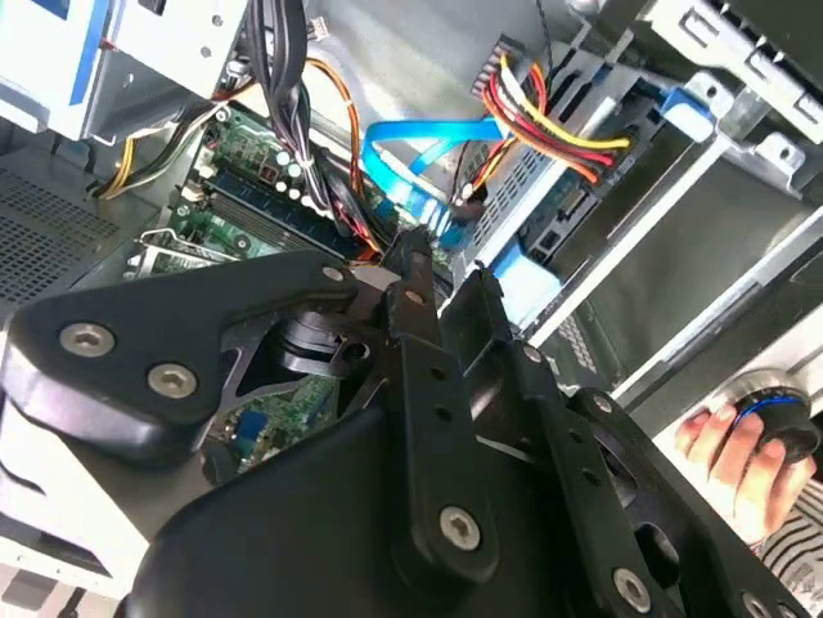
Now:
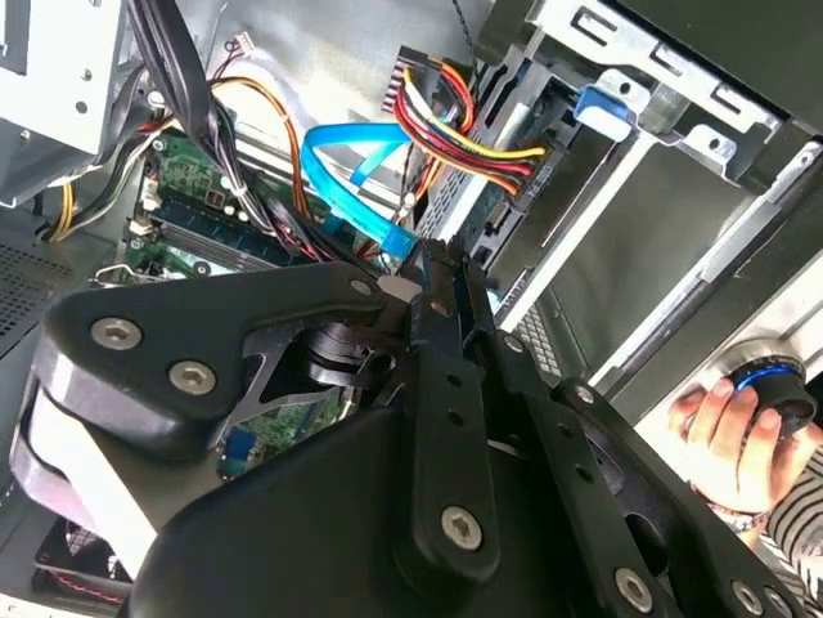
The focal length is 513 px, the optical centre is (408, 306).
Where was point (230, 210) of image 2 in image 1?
[282, 187]
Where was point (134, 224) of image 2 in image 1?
[186, 190]
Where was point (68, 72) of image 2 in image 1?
[200, 17]
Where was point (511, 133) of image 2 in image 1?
[595, 125]
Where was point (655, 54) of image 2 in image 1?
[749, 61]
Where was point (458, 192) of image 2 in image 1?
[528, 181]
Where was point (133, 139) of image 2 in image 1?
[198, 107]
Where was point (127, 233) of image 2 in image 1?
[176, 199]
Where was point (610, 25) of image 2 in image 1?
[713, 29]
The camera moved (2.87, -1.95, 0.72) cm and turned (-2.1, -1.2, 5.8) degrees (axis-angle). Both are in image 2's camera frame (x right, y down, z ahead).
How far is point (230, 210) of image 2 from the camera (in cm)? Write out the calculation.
Same point in image 1: (282, 187)
Lens distortion: small
Without the rotation = (282, 187) rotated by (2.1, 1.2, -5.8) degrees = (280, 181)
Disparity in x = 280 − 230 = 50 px
Pixels from centre = 280 − 408 = -128 px
Depth = (focal length × move right − pixels from centre × move ahead) / disparity = (513 × 2.87 − (-128) × 0.72) / 50 = (1472.31 − (-92.16)) / 50 = 1564.47 / 50 = 31.3 cm
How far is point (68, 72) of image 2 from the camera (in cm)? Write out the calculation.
Same point in image 1: (200, 17)
Lens distortion: small
Without the rotation = (200, 17) rotated by (2.1, 1.2, -5.8) degrees = (179, 17)
Disparity in x = 179 − 68 = 111 px
Pixels from centre = 179 − 408 = -229 px
Depth = (focal length × move right − pixels from centre × move ahead) / disparity = (513 × 2.87 − (-229) × 0.72) / 111 = (1472.31 − (-164.88)) / 111 = 1637.19 / 111 = 14.7 cm
